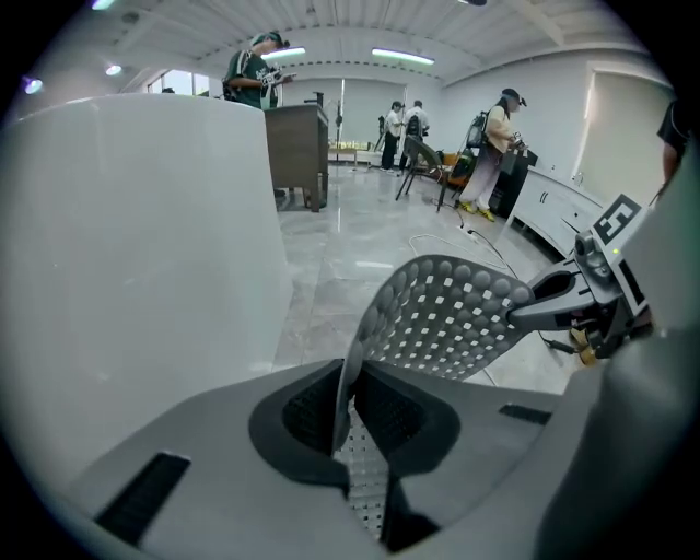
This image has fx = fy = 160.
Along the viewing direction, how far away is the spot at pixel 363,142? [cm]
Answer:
About 385.9 cm
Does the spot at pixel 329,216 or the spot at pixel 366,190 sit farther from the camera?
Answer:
The spot at pixel 366,190
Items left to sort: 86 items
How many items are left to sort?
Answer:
There are 86 items left to sort.
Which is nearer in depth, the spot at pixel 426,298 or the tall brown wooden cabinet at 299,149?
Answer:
The spot at pixel 426,298
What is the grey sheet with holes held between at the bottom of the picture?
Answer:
It is held between the dark jaws of the gripper.
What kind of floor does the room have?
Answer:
A shiny, pale tiled floor
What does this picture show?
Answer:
A fisheye view shows a gripper's jaws holding a grey, bumpy sheet with holes, with another gripper at its other end and several people in the room behind.
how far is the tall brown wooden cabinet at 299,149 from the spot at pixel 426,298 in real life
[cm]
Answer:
About 121.6 cm
